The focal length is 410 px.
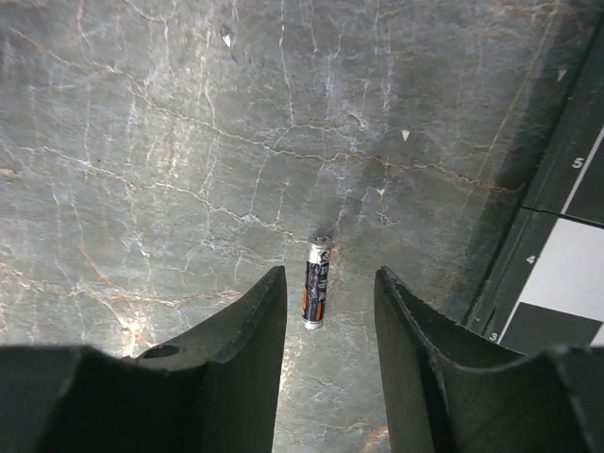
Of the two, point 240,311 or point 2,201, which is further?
point 2,201

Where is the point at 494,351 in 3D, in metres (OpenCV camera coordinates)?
(0.035, 0.023, 0.072)

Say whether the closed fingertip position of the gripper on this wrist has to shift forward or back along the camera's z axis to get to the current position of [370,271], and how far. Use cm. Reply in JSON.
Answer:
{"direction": "forward", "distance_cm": 2.6}

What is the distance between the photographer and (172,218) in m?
0.176

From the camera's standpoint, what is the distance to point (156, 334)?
0.663 feet

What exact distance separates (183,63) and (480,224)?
0.424 ft

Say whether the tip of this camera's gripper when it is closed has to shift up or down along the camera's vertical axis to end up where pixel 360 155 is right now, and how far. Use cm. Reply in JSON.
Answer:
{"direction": "up", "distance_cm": 4.5}

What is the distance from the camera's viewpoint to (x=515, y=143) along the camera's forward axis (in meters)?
0.147

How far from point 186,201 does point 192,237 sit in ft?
0.053

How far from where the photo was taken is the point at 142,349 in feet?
0.678

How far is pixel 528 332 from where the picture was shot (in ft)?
0.506

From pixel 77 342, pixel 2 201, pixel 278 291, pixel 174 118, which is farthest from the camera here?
pixel 77 342

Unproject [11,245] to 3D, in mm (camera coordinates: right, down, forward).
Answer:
(-128, 9, 191)

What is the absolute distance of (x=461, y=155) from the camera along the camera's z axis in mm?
151

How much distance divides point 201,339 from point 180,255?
0.104 m

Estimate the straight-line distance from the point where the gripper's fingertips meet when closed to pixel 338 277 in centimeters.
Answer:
3.0

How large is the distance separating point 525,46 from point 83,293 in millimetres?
211

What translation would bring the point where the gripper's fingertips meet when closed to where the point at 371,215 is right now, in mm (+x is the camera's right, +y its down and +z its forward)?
(18, -22, 16)

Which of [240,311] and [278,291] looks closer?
[240,311]

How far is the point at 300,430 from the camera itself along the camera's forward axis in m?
0.217

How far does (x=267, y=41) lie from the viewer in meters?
0.144

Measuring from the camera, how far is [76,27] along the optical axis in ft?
0.494

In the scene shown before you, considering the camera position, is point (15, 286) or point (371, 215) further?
point (15, 286)

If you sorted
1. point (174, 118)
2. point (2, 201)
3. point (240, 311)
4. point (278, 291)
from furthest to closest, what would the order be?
point (2, 201) → point (174, 118) → point (278, 291) → point (240, 311)

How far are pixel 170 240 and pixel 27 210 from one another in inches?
2.43

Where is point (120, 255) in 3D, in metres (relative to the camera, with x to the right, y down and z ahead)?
(-0.080, 0.013, 0.186)
